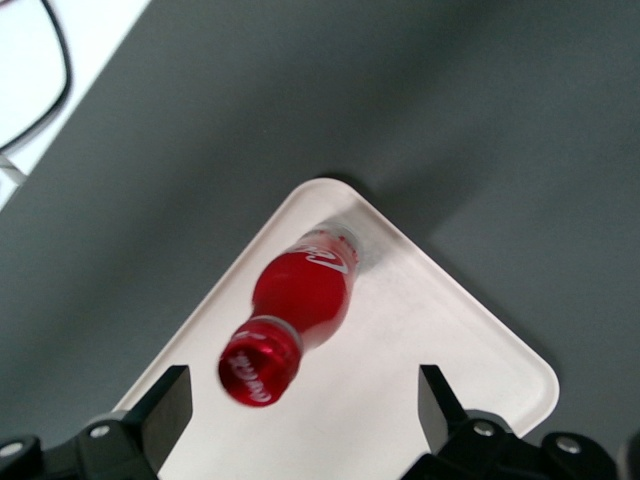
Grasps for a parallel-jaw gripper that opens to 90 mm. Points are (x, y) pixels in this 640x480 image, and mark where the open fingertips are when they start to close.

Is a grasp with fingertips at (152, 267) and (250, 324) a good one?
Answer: No

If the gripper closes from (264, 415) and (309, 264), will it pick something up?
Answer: Yes

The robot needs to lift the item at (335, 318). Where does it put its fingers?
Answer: [[234, 292], [334, 353]]

